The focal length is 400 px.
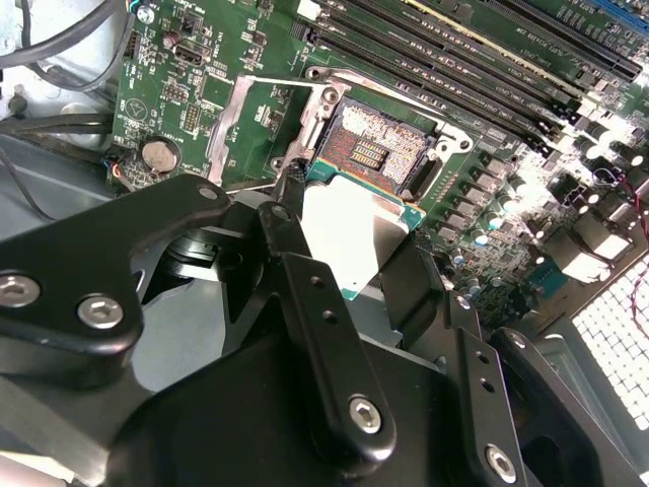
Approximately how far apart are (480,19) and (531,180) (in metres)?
0.100

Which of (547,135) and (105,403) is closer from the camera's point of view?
(105,403)

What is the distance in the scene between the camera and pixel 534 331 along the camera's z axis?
27.9cm

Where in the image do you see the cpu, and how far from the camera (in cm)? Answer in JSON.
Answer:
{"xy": [355, 228], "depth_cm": 14.6}

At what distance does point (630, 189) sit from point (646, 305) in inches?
2.64

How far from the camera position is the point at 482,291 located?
0.296 m

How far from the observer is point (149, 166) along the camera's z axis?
9.61 inches

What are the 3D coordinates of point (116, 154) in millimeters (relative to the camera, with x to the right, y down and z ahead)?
(-119, -50, 228)

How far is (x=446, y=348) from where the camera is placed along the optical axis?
0.330 ft

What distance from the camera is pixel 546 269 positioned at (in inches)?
10.95

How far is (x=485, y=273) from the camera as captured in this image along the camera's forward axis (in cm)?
28.7

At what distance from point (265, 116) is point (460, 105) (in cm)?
10.8

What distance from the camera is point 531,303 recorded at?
0.278 m

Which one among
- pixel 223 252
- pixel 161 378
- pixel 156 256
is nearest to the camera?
pixel 156 256

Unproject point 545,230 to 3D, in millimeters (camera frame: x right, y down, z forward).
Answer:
(145, -7, 260)

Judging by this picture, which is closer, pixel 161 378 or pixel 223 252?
pixel 223 252

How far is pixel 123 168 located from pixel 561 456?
9.44 inches

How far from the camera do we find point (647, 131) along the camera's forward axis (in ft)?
0.731
